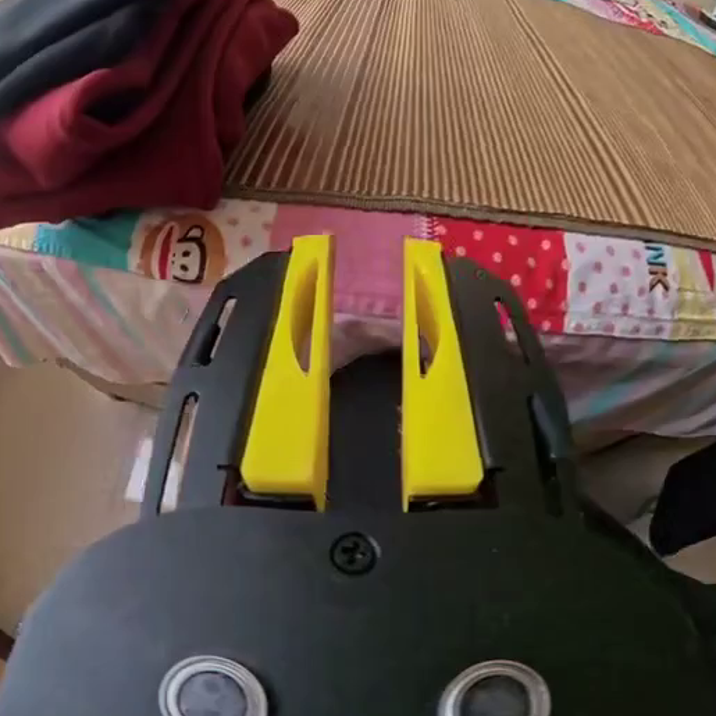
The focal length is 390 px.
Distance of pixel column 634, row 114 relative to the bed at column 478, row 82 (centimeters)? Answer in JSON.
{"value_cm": 32.3}
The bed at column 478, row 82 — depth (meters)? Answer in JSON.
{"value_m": 0.542}
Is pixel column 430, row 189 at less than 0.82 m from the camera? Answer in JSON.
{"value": true}
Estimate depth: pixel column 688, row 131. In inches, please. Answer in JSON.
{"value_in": 20.4}
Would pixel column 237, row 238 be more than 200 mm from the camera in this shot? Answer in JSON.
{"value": true}
